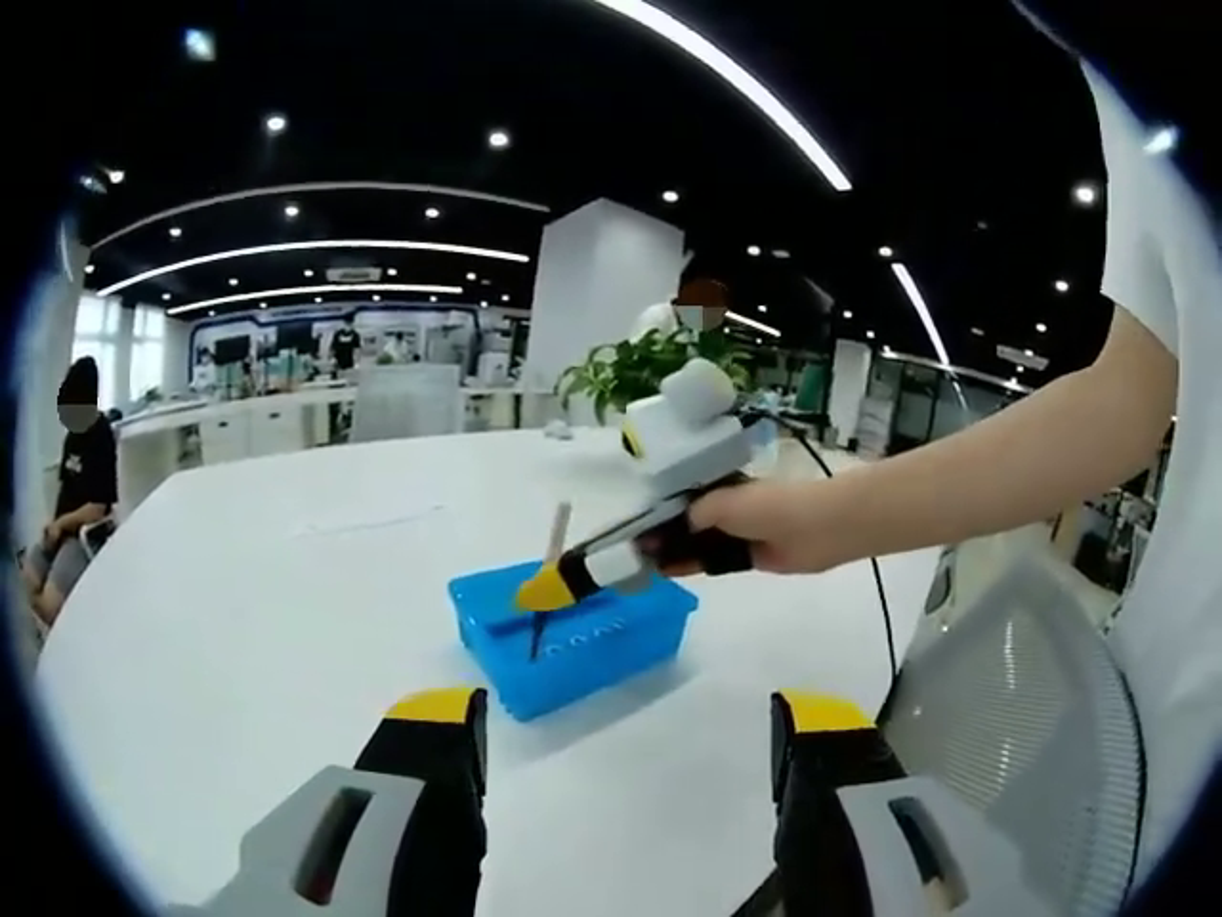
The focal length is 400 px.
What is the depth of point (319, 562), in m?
0.359
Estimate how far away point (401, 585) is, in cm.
35.8
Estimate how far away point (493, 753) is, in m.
0.203
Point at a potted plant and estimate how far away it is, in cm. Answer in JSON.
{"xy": [617, 373], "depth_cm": 77.8}
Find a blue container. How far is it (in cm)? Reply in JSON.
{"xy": [608, 639], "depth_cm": 25.3}
